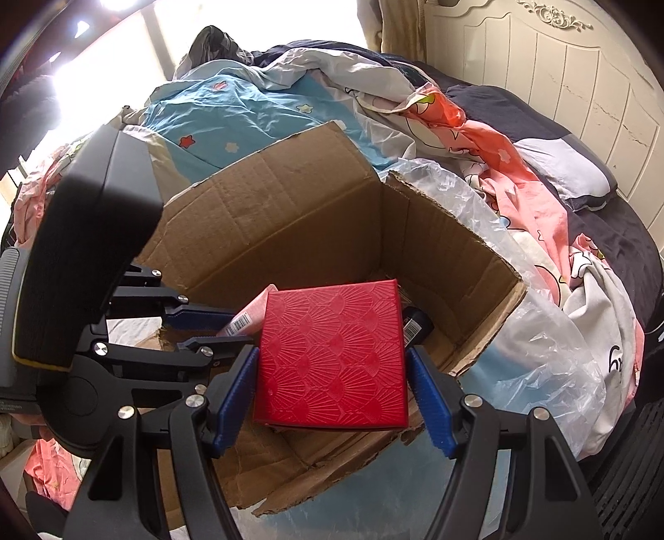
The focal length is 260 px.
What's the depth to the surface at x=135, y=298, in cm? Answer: 11.8
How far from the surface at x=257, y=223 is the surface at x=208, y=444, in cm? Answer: 17.1
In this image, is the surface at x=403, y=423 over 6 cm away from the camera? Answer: yes
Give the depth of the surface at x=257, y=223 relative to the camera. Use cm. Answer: 19.8
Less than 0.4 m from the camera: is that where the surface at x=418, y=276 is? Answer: yes
